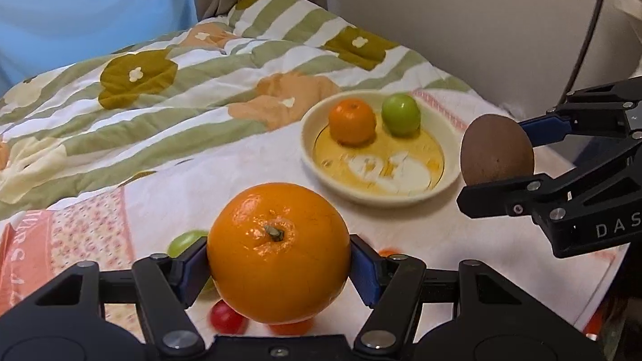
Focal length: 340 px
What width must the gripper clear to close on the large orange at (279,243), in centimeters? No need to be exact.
6 centimeters.
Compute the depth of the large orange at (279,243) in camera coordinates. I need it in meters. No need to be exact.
0.12 meters.
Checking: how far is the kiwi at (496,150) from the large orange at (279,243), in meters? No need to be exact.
0.13 meters.
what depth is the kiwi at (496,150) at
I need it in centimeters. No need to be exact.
15 centimeters.
